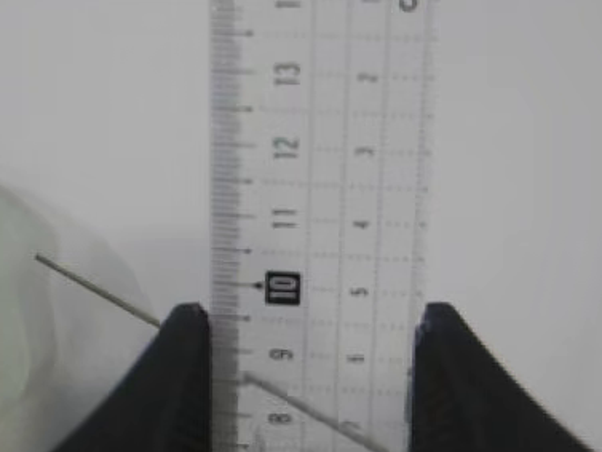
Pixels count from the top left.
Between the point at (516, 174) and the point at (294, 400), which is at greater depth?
Between the point at (516, 174) and the point at (294, 400), the object deeper in the scene is the point at (516, 174).
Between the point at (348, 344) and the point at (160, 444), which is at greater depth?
Between the point at (348, 344) and the point at (160, 444), the object deeper in the scene is the point at (348, 344).
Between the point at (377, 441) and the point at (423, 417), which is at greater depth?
Between the point at (377, 441) and the point at (423, 417), the object deeper in the scene is the point at (377, 441).
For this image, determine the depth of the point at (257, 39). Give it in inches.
In this image, the depth of the point at (257, 39) is roughly 4.3 inches.
